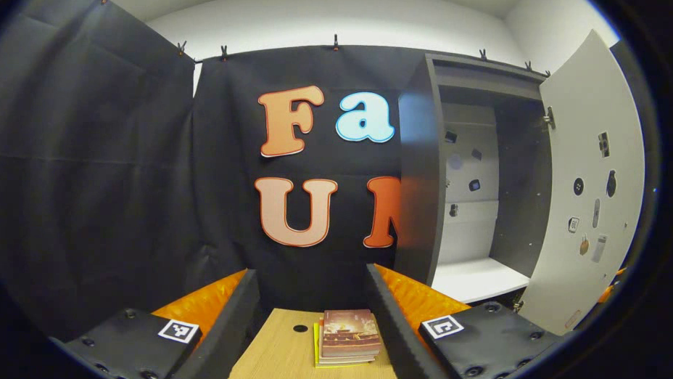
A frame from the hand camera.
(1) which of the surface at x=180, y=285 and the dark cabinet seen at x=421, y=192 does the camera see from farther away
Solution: surface at x=180, y=285
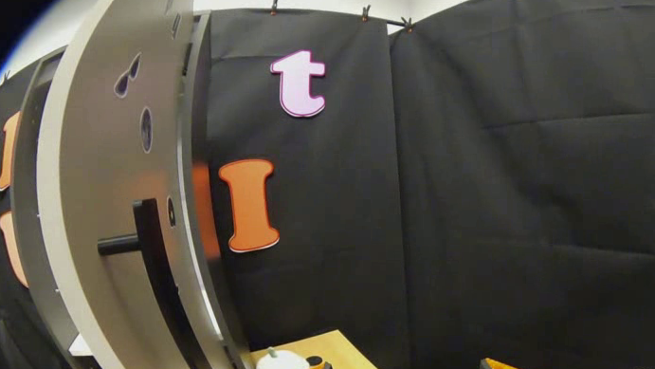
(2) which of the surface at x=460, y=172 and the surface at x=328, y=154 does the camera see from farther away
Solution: surface at x=328, y=154
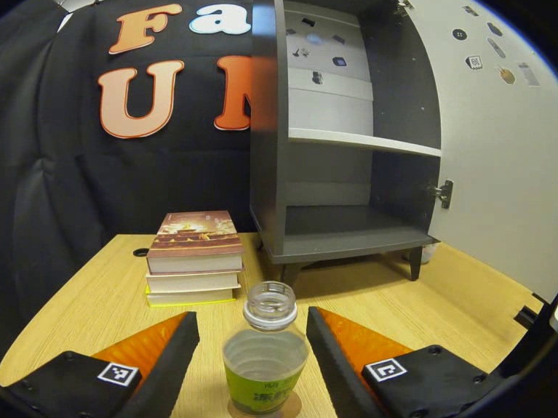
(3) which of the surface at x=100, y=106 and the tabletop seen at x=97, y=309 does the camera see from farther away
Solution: surface at x=100, y=106
